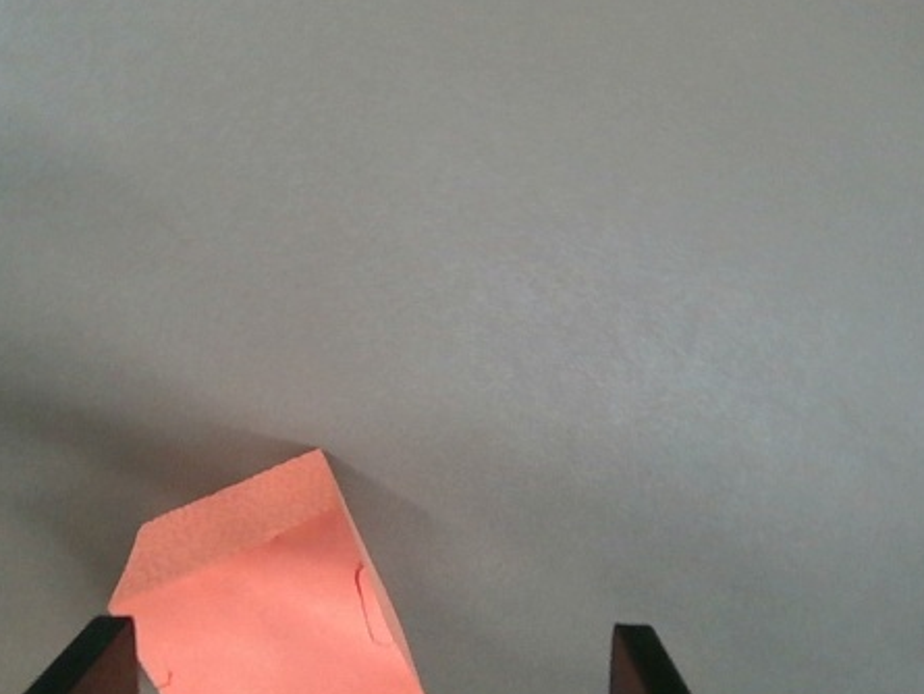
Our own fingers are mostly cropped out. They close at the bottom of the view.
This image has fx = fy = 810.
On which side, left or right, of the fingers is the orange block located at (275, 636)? Left.
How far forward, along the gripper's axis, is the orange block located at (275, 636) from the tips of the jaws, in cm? 2.8 centimetres.
